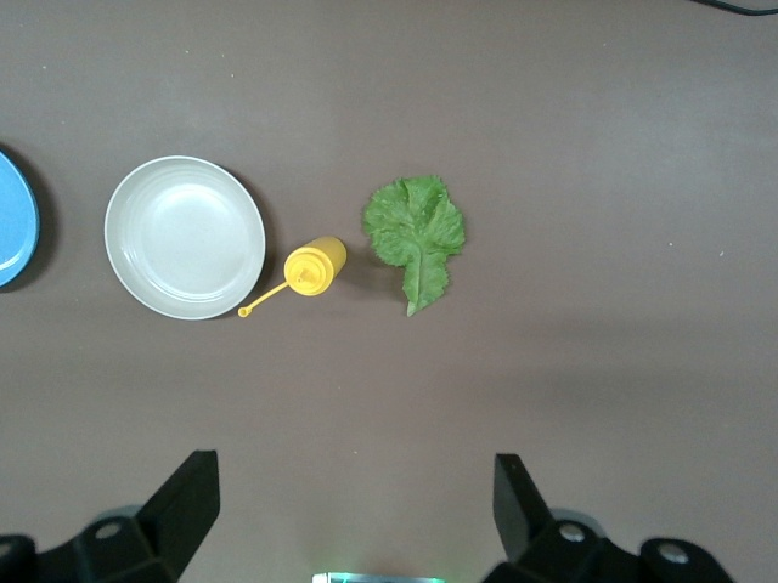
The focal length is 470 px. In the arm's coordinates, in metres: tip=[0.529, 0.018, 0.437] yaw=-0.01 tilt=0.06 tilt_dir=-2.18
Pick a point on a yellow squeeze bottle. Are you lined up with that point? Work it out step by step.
Yellow squeeze bottle: pixel (311, 266)
Spot straight below the gripper: (392, 282)
Error right in the image ≈ -0.070 m
Error up in the image ≈ 0.038 m
Image right, in the arm's axes = (cos(yaw), sin(yaw)) = (cos(-0.01), sin(-0.01)) = (1.000, -0.010)
Image up, in the arm's axes = (-sin(yaw), cos(yaw)) = (0.010, 1.000)
Move = error right × image right + error up × image up = -0.070 × (1.000, -0.010) + 0.038 × (0.010, 1.000) = (-0.070, 0.039) m
Goal = tip + move = (0.529, 0.018) + (-0.070, 0.039) = (0.459, 0.057) m
Length of the move = √((-0.070)² + 0.039²) = 0.080 m
Lined up (within 0.02 m)? 0.080 ≥ 0.02, so no
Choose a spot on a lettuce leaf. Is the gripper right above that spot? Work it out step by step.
Lettuce leaf: pixel (411, 221)
Spot straight below the gripper: (392, 282)
Error right in the image ≈ 0.024 m
Error up in the image ≈ 0.076 m
Image right, in the arm's axes = (cos(yaw), sin(yaw)) = (cos(-0.01), sin(-0.01)) = (1.000, -0.010)
Image up, in the arm's axes = (-sin(yaw), cos(yaw)) = (0.010, 1.000)
Move = error right × image right + error up × image up = 0.024 × (1.000, -0.010) + 0.076 × (0.010, 1.000) = (0.025, 0.076) m
Goal = tip + move = (0.529, 0.018) + (0.025, 0.076) = (0.554, 0.094) m
Length of the move = √(0.025² + 0.076²) = 0.080 m
Lined up (within 0.02 m)? 0.080 ≥ 0.02, so no
